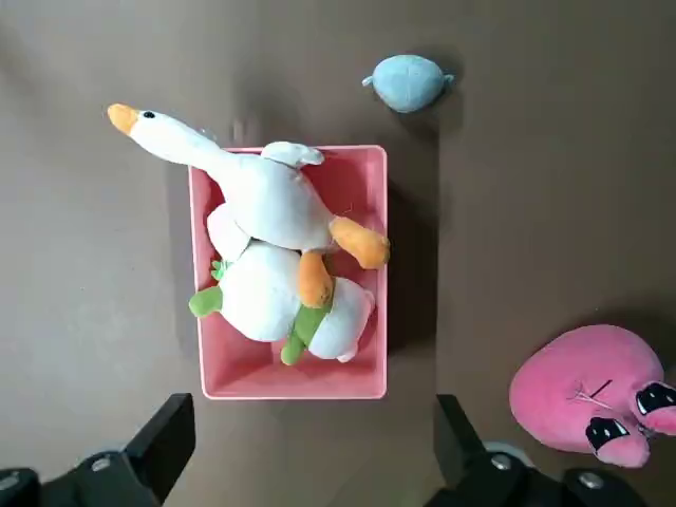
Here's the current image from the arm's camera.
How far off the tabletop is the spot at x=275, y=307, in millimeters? It's 112 mm up.
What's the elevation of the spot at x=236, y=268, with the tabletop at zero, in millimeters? It's 92 mm up.
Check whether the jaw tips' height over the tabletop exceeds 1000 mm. No.
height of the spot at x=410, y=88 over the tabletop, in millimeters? Its height is 57 mm.
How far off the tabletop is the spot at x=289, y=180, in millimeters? It's 106 mm up.
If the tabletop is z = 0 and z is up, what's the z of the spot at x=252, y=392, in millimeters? Its height is 97 mm.
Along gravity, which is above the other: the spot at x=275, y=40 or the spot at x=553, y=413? It's the spot at x=553, y=413.
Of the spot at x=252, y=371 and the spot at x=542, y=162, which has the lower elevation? It's the spot at x=542, y=162.
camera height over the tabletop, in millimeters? It's 600 mm up.
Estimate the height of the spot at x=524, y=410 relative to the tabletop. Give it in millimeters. It's 55 mm up.
